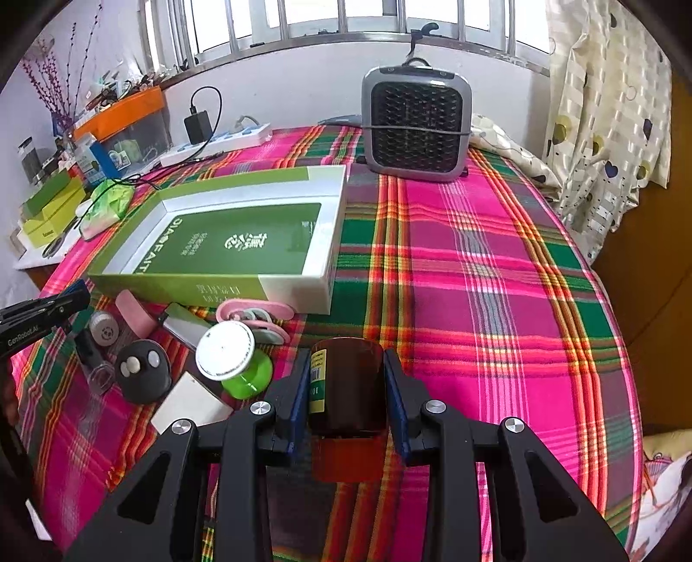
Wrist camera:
Input: What's the depth of the spot at <184, 267> in this frame? (Unit: cm) Reply in plain English.
Output: That's 20.6 cm.
Input: Let me know the depth of the spot at <354, 97>. (Unit: cm) Reply in plain English.
Output: It's 51.6 cm away.
Input: Assess if the spot at <175, 379> is at a larger distance from the camera than the spot at <368, 364>.
Output: Yes
Input: For this image, determine the depth of the spot at <368, 193>. (Unit: cm) Reply in plain English.
Output: Estimated at 26.0 cm.
Input: So how far away from us is the spot at <336, 187> in this picture? (Unit: cm) Reply in plain English.
Output: The spot at <336, 187> sits about 24.8 cm away.
Input: Calculate the distance from the spot at <184, 267> to the spot at <354, 97>. (Unit: cm) Reply in plain English.
Output: About 56.4 cm.
Input: How far from the camera would you say the spot at <321, 360> is? (Unit: cm) Reply in plain English.
Output: Somewhere near 9.9 cm.
Input: Length of the straight line joining the spot at <321, 360> and the spot at <368, 193>? (Unit: cm) Reply in plain English.
Output: It comes to 20.8 cm.
